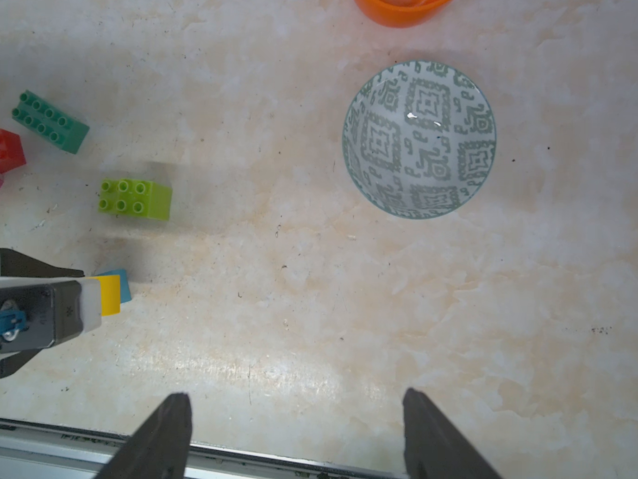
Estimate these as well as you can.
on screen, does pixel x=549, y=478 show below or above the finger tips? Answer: below
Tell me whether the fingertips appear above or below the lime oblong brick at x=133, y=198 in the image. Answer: below
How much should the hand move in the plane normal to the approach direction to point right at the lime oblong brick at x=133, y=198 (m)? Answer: left by 0.154, then down by 0.021
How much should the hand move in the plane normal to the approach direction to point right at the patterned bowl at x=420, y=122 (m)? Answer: right by 0.104, then up by 0.038
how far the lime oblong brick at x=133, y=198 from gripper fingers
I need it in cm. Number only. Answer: 25.3
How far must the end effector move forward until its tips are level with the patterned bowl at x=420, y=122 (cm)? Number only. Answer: 21.8
